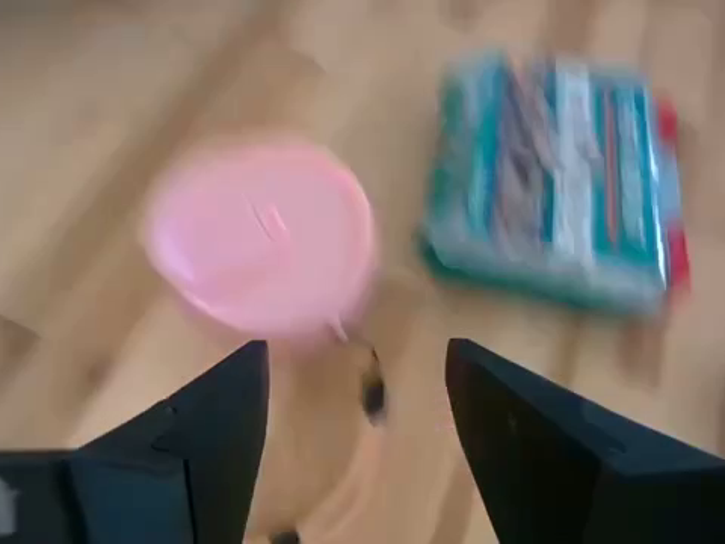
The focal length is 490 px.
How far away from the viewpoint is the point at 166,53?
368 mm

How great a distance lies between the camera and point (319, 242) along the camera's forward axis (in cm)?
20.8

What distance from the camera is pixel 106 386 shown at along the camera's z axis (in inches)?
10.06

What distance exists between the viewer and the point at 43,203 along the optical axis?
0.983 feet

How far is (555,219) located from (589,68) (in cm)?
20.1

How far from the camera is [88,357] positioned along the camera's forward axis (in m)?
0.261

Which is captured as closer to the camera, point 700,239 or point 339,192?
point 339,192

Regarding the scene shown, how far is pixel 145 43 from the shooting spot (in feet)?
1.216

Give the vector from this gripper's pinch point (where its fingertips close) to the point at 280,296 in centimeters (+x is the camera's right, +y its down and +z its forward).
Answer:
(-3.3, -1.0, 8.2)

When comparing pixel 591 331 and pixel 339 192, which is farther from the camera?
pixel 591 331

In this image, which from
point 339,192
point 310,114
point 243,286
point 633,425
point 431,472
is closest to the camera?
point 633,425

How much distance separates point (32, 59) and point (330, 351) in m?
0.322

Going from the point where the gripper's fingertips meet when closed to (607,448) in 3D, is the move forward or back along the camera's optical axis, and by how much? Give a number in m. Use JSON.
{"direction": "back", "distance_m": 0.047}

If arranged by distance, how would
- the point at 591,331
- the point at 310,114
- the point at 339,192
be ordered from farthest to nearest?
1. the point at 310,114
2. the point at 591,331
3. the point at 339,192

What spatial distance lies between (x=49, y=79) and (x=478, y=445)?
0.402 m

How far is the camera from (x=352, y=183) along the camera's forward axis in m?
0.224

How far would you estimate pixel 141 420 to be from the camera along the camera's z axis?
0.066 meters

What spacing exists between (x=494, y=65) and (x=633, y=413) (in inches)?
8.84

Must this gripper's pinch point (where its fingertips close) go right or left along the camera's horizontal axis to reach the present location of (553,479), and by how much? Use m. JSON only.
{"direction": "right", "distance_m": 0.026}

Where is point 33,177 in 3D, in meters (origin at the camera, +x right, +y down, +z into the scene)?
(-0.220, -0.063, 0.307)

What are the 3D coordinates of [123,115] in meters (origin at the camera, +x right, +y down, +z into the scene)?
(-0.173, -0.113, 0.337)

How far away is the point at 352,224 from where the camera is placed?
0.215 m

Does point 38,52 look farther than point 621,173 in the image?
Yes

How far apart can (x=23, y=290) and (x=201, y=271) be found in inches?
6.43

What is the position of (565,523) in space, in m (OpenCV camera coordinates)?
(0.027, 0.034, 0.067)

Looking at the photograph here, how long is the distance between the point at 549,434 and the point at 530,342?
0.236 meters

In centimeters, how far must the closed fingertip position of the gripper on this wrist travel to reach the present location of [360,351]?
17.3
